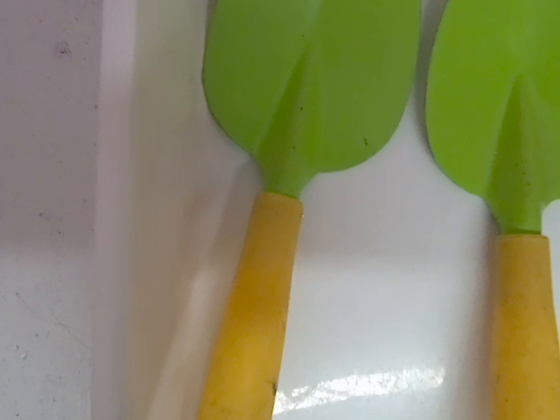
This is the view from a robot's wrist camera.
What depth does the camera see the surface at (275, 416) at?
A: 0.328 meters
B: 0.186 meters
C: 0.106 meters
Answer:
B
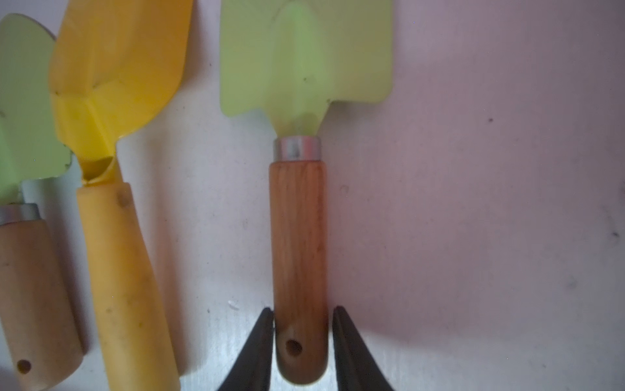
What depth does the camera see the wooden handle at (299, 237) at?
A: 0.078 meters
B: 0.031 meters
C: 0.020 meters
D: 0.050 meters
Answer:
A
